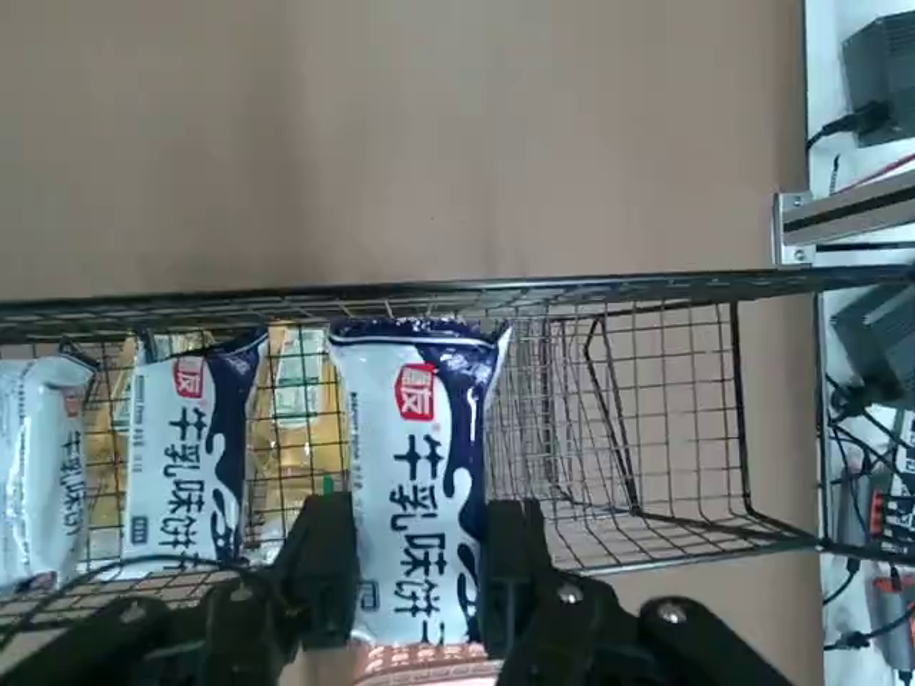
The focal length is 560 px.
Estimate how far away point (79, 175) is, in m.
0.541
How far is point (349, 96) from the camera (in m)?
0.565
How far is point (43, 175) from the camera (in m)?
0.538
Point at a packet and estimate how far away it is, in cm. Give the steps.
Location: (421, 378)
Edges: (419, 319), (419, 642)
Apparent size = 642 - 319 = 323 px
Real size ~ 7.3 cm
Distance from the camera = focal length * real size / apparent size = 560 * 7.3 / 323 = 12.7 cm
